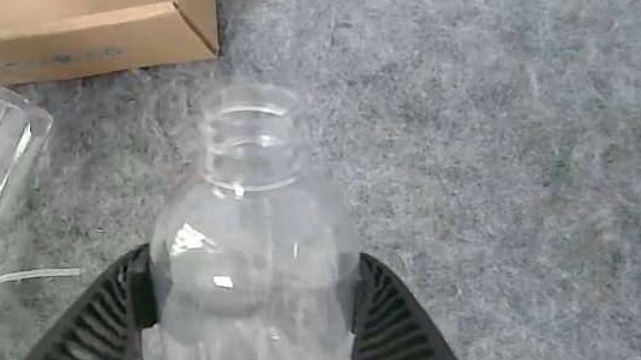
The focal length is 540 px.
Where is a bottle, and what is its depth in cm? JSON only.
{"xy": [217, 295], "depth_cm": 12.3}
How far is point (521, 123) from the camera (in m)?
0.226
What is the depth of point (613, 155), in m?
0.218
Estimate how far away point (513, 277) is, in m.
0.218
